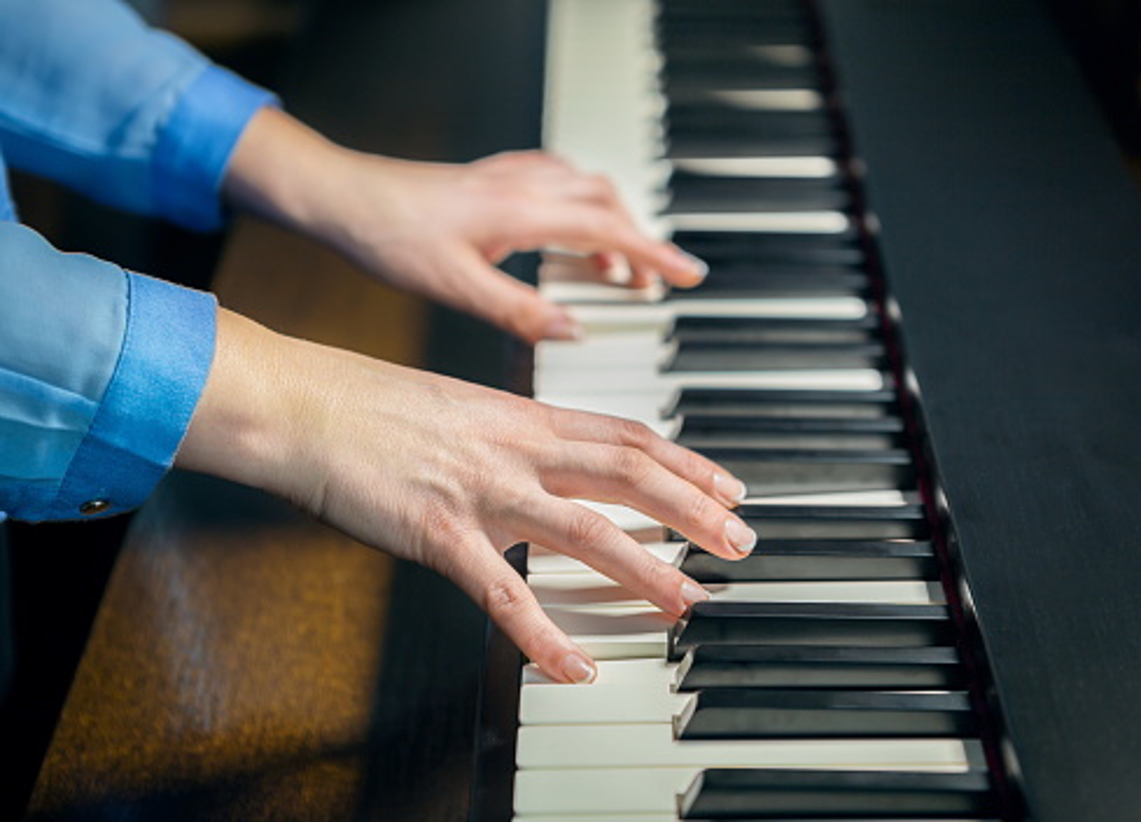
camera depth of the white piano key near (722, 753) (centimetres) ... 63.2
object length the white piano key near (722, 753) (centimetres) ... 14.3
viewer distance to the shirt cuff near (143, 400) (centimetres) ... 66.0
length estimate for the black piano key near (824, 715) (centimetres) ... 9.4
